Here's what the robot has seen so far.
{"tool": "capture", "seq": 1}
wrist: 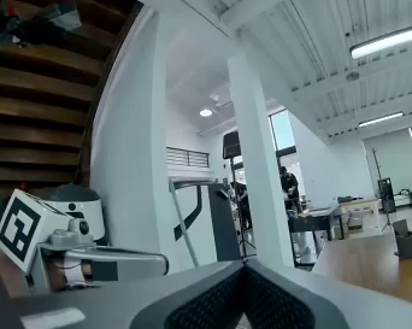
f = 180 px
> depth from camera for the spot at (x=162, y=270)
about 0.18 metres
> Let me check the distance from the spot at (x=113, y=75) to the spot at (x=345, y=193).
about 6.02 metres
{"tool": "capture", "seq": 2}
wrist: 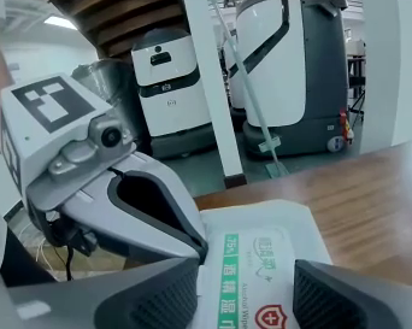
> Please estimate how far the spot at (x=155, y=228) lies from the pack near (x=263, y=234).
about 0.08 metres
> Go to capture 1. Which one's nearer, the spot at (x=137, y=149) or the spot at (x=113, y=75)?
the spot at (x=137, y=149)
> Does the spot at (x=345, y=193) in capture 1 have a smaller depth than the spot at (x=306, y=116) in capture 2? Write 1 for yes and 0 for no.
0
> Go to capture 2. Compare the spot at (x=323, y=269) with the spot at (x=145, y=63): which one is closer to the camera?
the spot at (x=323, y=269)
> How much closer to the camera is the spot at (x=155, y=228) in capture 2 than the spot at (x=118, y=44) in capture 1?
1.31 metres
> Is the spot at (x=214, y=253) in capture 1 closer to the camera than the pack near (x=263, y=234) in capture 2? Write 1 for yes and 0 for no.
0
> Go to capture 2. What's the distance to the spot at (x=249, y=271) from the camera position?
about 0.11 metres
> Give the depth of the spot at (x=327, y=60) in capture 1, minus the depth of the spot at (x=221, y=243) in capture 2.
1.94 metres
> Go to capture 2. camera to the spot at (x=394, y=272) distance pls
about 0.09 metres
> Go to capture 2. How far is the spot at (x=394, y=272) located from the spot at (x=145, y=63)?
about 1.69 metres
